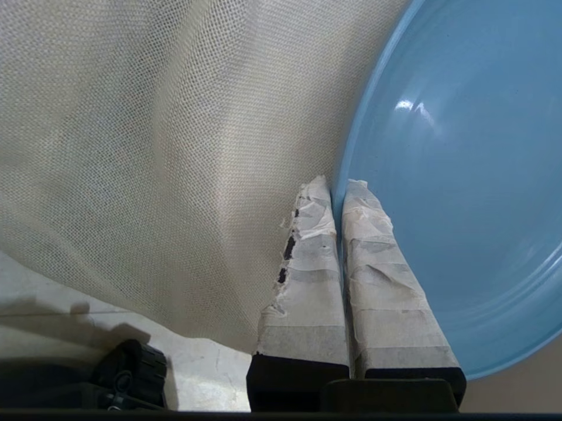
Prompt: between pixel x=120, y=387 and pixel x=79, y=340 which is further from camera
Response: Pixel x=79, y=340.

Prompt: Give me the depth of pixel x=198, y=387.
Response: ~29.9 in.

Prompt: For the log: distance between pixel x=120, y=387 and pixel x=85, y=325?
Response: ~6.2 in.

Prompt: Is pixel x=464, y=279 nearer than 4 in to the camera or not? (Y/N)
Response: N.

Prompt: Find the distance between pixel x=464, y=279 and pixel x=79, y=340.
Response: ~24.7 in.

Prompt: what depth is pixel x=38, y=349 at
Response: ~23.8 in.

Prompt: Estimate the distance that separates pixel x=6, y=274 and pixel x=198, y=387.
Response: ~15.9 in.

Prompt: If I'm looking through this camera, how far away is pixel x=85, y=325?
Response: ~24.4 in.

